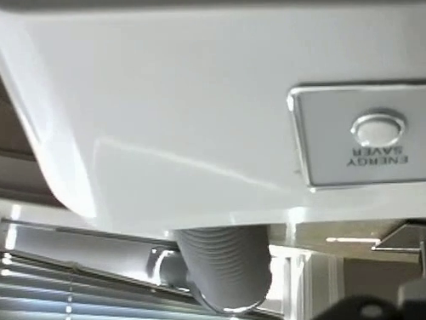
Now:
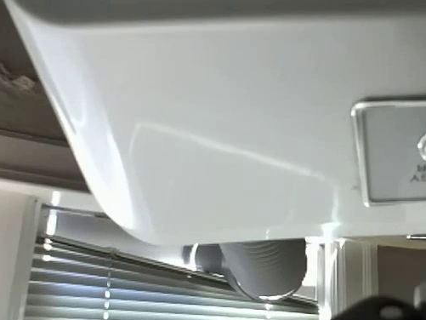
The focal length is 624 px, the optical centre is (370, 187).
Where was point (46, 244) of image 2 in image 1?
[5, 259]
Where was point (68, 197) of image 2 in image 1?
[29, 210]
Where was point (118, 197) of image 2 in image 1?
[75, 189]
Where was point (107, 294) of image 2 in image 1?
[68, 308]
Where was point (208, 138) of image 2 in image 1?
[156, 123]
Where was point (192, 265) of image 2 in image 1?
[156, 279]
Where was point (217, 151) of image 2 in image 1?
[165, 135]
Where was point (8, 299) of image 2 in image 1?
out of view
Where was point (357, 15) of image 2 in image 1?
[288, 6]
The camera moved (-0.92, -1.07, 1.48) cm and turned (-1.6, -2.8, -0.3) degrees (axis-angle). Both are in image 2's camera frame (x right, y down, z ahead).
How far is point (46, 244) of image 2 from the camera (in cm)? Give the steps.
Match in image 1: (5, 259)
Lens distortion: small
With the camera's turn undone = (5, 259) rotated by (1.6, 2.8, 0.3) degrees = (45, 238)
Disparity in y = 238 − 244 = -6 px, too small to triangulate
Estimated depth ≈ 106.9 cm
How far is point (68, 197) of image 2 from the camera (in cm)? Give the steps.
Match in image 1: (29, 210)
Lens distortion: small
With the camera's turn undone = (29, 210) rotated by (1.6, 2.8, 0.3) degrees = (68, 191)
Disparity in y = 191 − 197 = -6 px, too small to triangulate
Estimated depth ≈ 106.5 cm
